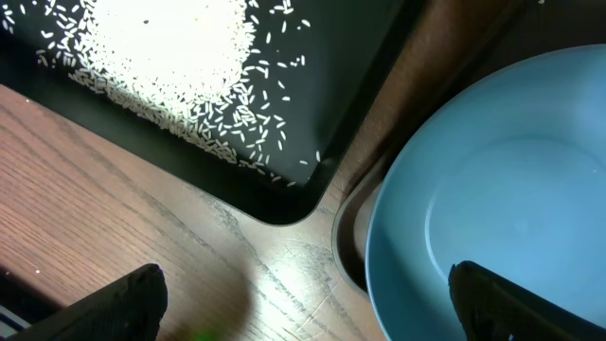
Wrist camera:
Please report the distance between the lens and pixel (29, 178). Measure in inches. Tell me briefly.
I'd say 9.2 in.
What distance is pixel (449, 127) from the camera at? Measure in inches. Tell me briefly.
It's about 6.6 in away.
Estimate depth: pixel (467, 209). Measure in inches. Tell me briefly.
I'd estimate 7.6 in.
Can you tell how far pixel (455, 206) is from the camera? Measure in inches. Tell me briefly.
7.7 in or so.
